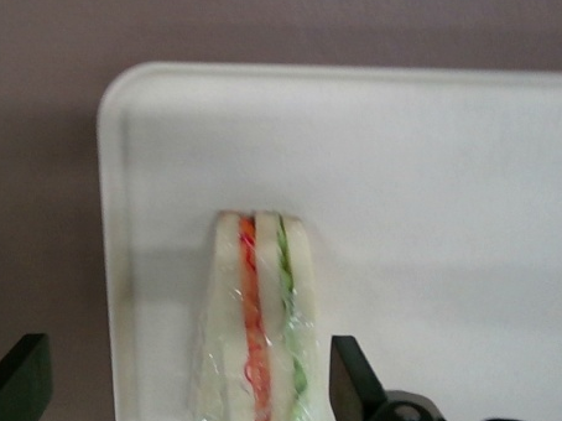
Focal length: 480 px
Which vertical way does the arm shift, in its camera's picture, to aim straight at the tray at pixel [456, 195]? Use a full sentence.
To point straight at the tray, the robot's hand shifts in its camera picture up.
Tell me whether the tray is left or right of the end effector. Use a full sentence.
The tray lies to the gripper's right.
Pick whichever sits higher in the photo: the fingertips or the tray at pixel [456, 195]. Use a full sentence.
The tray at pixel [456, 195] is higher in the photo.
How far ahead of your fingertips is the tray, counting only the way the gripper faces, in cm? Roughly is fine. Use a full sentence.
Projected onto the approach axis, the distance from the fingertips to the tray comes to 10 centimeters.
